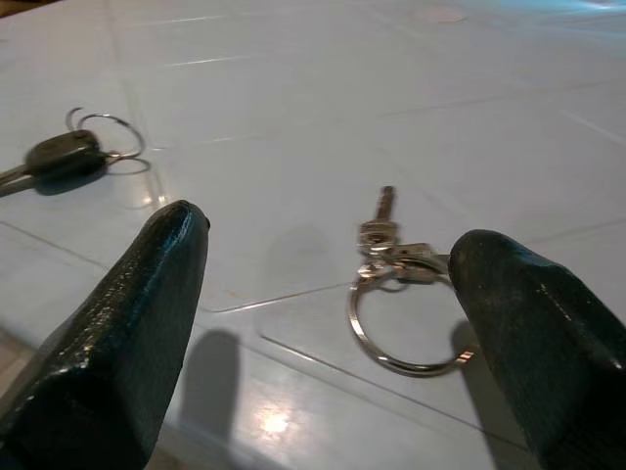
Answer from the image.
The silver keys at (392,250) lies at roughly 0.14 m from the camera.
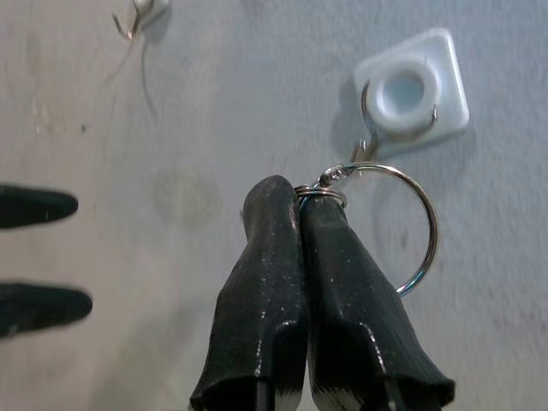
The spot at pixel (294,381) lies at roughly 0.06 m from the camera.
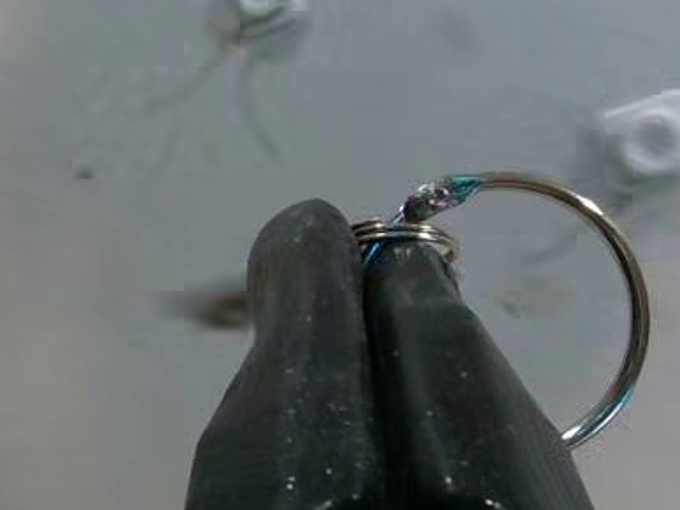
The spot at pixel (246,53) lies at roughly 0.41 m from the camera.
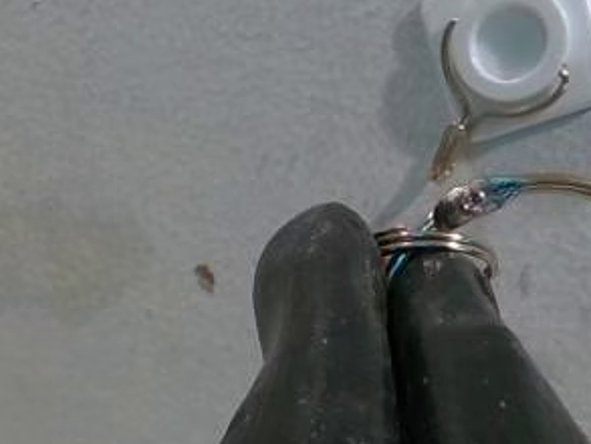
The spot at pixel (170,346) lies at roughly 0.26 m from the camera.
